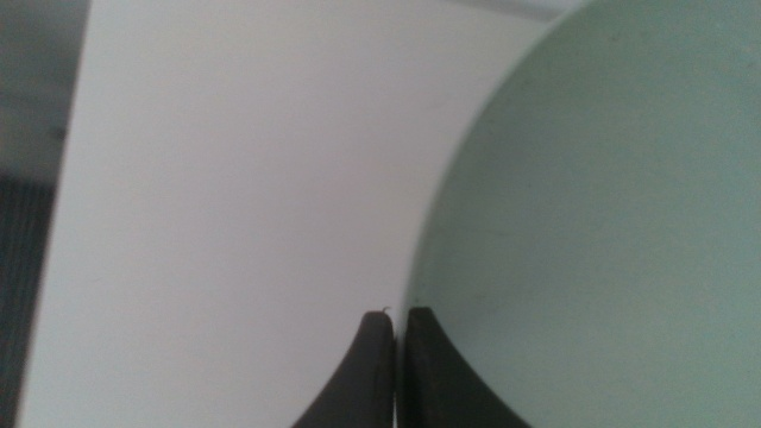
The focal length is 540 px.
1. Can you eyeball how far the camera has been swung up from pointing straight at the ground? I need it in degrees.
11
